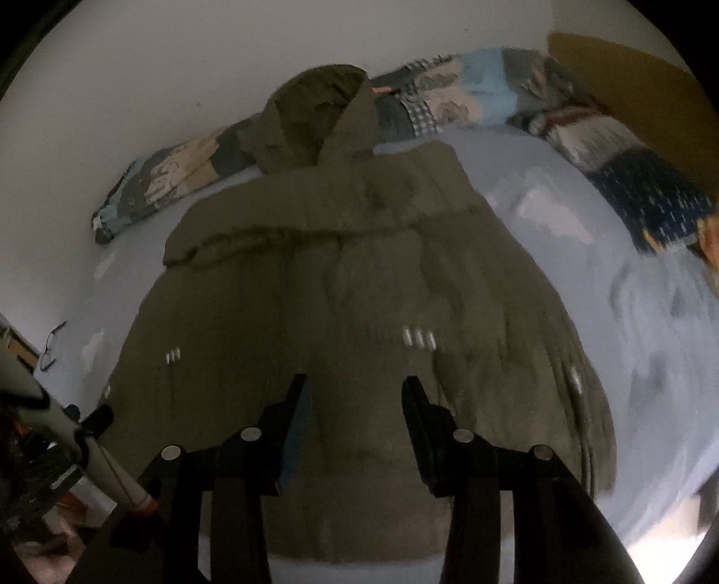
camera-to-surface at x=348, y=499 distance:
14 cm
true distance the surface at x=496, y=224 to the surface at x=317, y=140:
47 cm
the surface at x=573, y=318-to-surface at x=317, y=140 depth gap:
33 cm
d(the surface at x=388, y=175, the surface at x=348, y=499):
35 cm
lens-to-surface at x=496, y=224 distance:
28 cm
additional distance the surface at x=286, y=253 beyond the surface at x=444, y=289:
8 cm
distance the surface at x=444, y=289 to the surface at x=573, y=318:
15 cm
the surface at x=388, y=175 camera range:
33 cm
